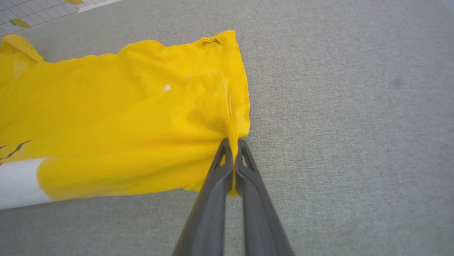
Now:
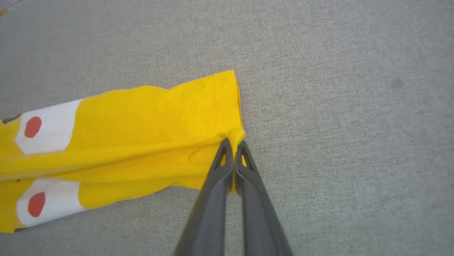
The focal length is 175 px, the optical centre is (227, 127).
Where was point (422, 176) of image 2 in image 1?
[389, 203]
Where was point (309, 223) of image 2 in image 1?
[296, 238]
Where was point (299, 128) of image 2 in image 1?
[291, 158]
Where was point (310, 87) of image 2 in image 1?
[300, 125]
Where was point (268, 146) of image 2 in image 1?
[265, 172]
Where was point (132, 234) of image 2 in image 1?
[145, 243]
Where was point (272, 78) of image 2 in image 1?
[270, 115]
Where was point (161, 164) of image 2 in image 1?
[177, 183]
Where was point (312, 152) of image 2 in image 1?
[301, 179]
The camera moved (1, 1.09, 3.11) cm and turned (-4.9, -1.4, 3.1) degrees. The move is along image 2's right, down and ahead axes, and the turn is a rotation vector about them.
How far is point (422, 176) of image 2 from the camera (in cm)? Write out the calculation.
In image 1: (389, 203)
Lens distortion: too large to triangulate
Depth by eye ≈ 11.3 cm
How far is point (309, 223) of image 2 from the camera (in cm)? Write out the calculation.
In image 1: (296, 238)
Lens distortion: small
Without the rotation = (296, 238) rotated by (4.9, 1.4, -3.1) degrees = (303, 215)
Parallax in y = 215 - 223 = -8 px, too small to triangulate
Depth by eye ≈ 11.7 cm
